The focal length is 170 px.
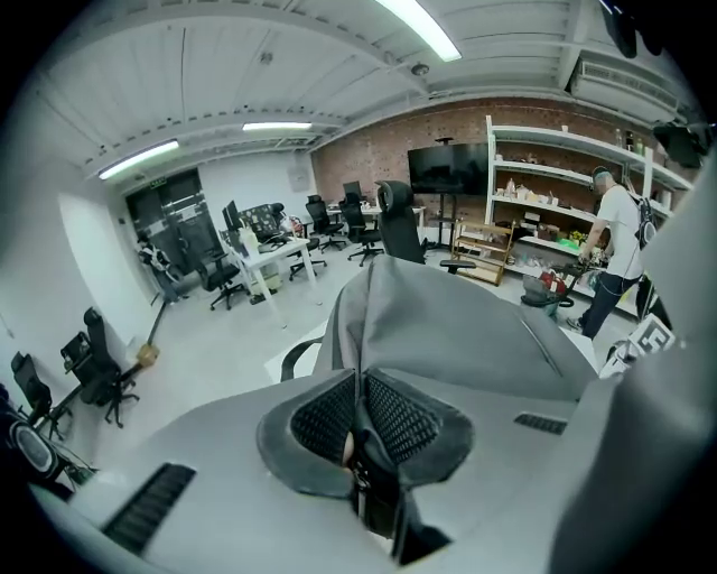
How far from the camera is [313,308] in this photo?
1.96m

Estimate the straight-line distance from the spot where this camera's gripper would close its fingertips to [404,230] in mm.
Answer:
885

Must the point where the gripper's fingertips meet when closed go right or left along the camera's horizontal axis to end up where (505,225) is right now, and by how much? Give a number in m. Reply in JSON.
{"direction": "right", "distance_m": 1.935}

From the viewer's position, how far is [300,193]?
4.47 m

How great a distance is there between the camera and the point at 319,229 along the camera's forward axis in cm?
356.9

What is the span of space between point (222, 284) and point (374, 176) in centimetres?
359.0

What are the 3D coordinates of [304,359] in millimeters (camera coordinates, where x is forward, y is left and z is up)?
(427, 149, -195)

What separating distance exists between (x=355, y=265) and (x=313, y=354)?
2429 millimetres

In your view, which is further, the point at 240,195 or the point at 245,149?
the point at 240,195

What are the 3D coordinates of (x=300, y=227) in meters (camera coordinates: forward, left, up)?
(2.466, 0.904, 0.933)

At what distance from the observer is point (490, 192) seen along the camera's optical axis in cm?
165.6

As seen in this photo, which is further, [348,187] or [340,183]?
[340,183]

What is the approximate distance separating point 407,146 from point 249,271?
3505mm

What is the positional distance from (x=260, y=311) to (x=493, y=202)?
3728mm

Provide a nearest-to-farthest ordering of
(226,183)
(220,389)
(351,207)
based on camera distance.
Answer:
(220,389), (351,207), (226,183)

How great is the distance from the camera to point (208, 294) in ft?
8.67

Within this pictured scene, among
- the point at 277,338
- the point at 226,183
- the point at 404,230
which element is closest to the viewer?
the point at 404,230

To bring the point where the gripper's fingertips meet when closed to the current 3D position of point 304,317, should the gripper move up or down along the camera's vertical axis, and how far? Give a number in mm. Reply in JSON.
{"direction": "down", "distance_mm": 291}

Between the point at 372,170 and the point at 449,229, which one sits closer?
the point at 449,229

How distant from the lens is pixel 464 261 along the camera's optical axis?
3.525ft

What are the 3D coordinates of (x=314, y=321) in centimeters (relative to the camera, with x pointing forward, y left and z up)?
(177.4, 48.5, -36.5)

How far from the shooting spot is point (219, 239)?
3.49 meters

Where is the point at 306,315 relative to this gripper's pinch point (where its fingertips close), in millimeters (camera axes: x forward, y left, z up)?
(1758, 610, -269)

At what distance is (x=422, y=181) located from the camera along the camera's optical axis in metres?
2.42

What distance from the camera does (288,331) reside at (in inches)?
66.38

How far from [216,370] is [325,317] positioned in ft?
4.13

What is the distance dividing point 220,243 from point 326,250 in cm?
283.7
